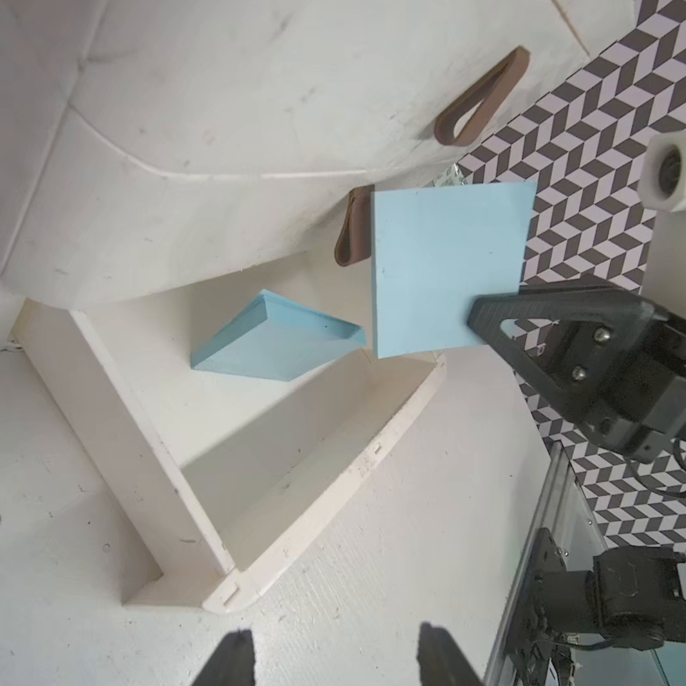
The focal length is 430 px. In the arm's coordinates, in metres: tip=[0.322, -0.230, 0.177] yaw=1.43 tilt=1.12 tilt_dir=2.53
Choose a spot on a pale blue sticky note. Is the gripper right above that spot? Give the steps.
Pale blue sticky note: pixel (447, 232)
Spot straight below the gripper: (84, 631)
Offset right in the image ≈ 0.083 m
Offset up in the image ≈ 0.168 m
Image right, in the arm's axes = (cos(yaw), sin(yaw)) = (cos(1.43), sin(1.43)) = (0.140, 0.990)
Image up, in the arm's axes = (-sin(yaw), cos(yaw)) = (-0.990, 0.140)
Move = offset right × image right + offset up × image up = 0.083 × (0.140, 0.990) + 0.168 × (-0.990, 0.140) = (-0.155, 0.106) m
Target = tip + move = (0.322, -0.230) + (-0.155, 0.106) = (0.167, -0.124) m
Distance to move = √((-0.155)² + 0.106²) = 0.188 m
Lined up (within 0.02 m)? 0.188 ≥ 0.02, so no
